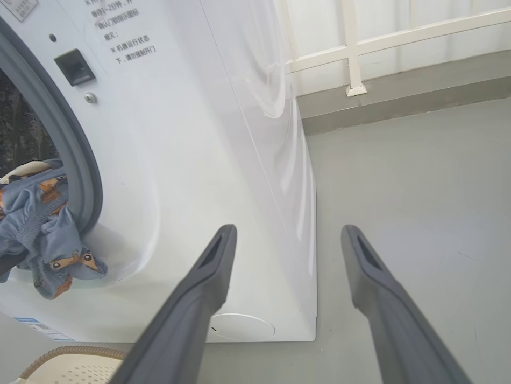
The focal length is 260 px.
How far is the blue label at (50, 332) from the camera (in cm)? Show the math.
Physical size ≈ 10.0 cm
Endpoints: (21, 317), (67, 341)
Apparent size = sqrt((67 - 21)^2 + (341 - 317)^2) = 52 px
Distance from the camera = focal length * physical size / apparent size = 260 * 10.0 / 52 = 50.0 cm
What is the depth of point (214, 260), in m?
0.08
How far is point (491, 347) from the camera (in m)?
0.35
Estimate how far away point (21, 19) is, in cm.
16.4
